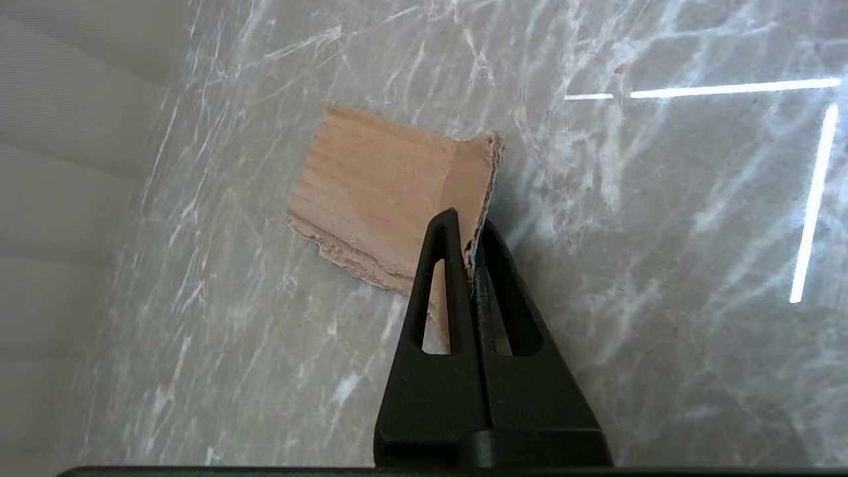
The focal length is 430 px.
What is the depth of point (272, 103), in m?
0.23
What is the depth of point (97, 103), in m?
0.31
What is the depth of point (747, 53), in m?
0.10
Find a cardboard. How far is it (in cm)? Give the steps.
Location: (389, 173)
Endpoints: (369, 282), (409, 127)
Apparent size = sqrt((409 - 369)**2 + (282 - 127)**2) = 160 px
Real size ~ 5.8 cm
Distance = focal length * real size / apparent size = 430 * 5.8 / 160 = 15.6 cm
